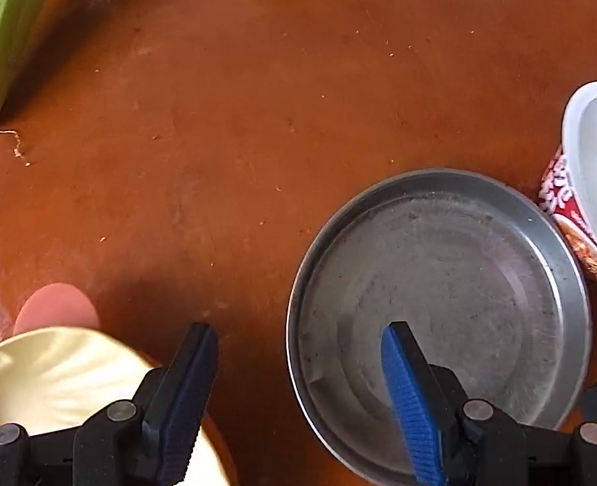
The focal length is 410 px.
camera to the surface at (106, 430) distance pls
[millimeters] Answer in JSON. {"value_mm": 69}
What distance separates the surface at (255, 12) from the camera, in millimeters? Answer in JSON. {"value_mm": 215}
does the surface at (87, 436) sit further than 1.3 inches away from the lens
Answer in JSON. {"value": true}
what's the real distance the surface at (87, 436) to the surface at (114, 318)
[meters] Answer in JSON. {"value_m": 0.111}
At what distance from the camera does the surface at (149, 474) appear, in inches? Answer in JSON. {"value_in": 2.6}
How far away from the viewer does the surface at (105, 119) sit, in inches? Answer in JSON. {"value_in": 7.7}
